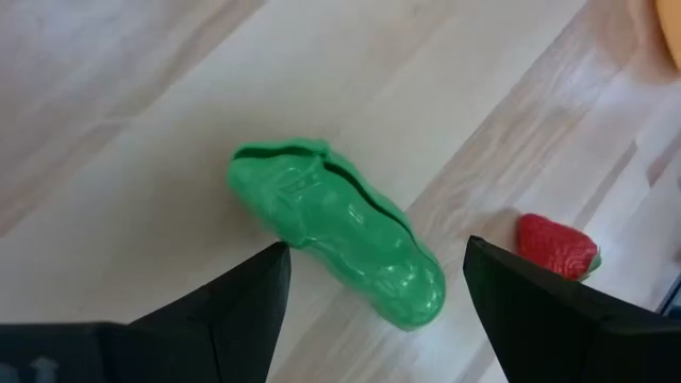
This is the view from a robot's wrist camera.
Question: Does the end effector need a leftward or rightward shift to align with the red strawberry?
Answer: right

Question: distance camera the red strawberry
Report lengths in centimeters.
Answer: 15.4

